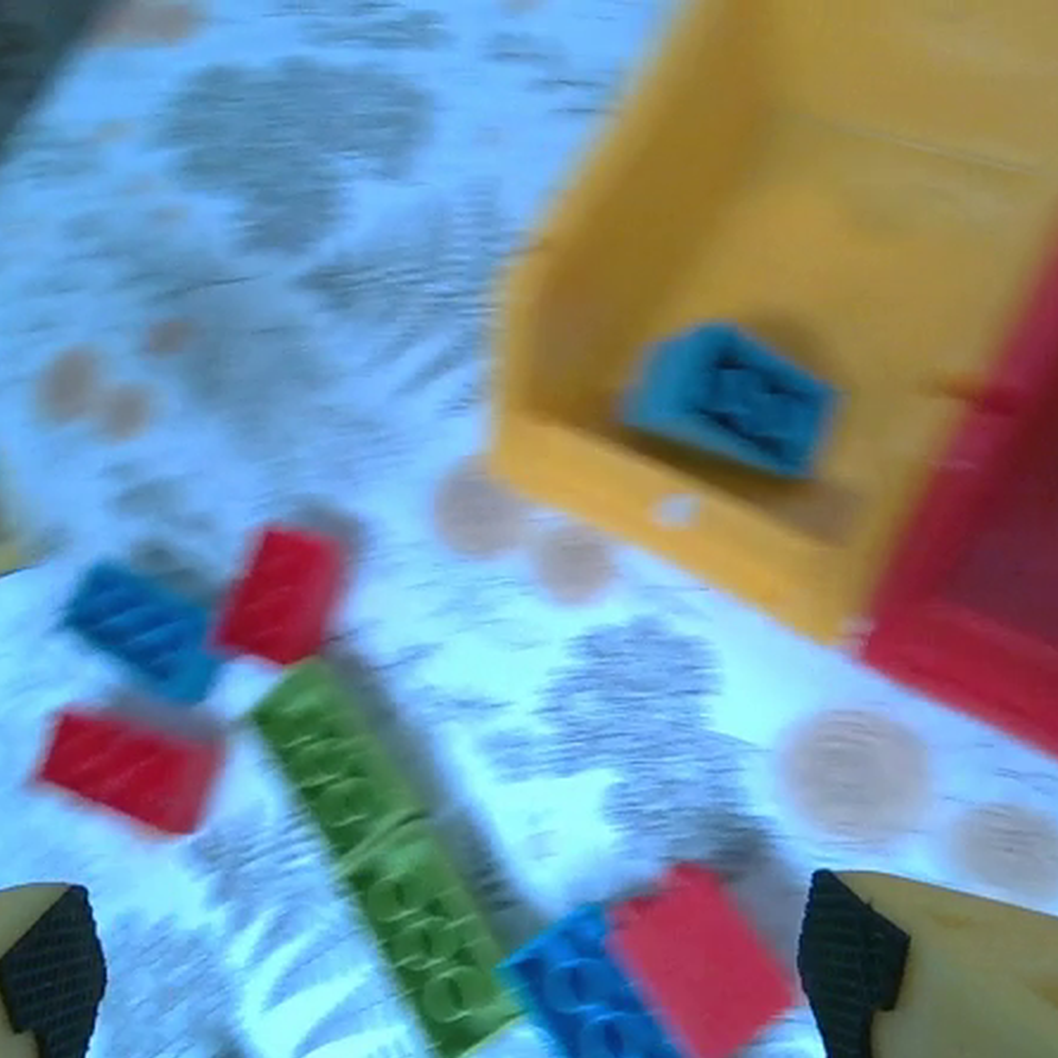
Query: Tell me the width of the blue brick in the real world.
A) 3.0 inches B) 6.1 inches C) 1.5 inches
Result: C
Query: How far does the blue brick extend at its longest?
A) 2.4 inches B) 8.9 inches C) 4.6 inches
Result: A
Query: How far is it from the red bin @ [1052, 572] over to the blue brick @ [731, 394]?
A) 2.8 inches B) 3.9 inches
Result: B
